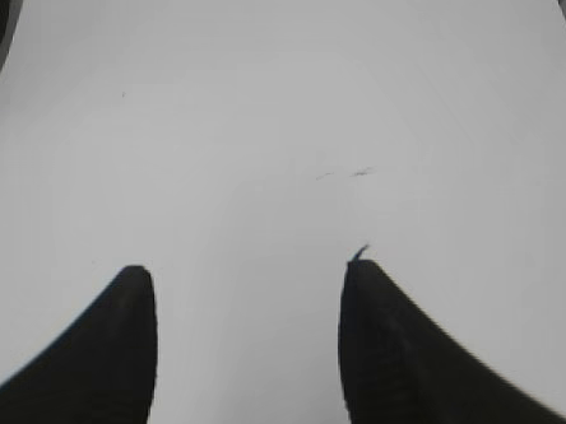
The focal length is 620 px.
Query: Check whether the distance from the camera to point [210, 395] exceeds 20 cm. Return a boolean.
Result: True
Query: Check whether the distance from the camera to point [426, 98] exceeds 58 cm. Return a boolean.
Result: False
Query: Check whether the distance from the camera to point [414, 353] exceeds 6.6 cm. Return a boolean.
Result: True
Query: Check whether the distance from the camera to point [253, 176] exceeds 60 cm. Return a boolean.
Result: False
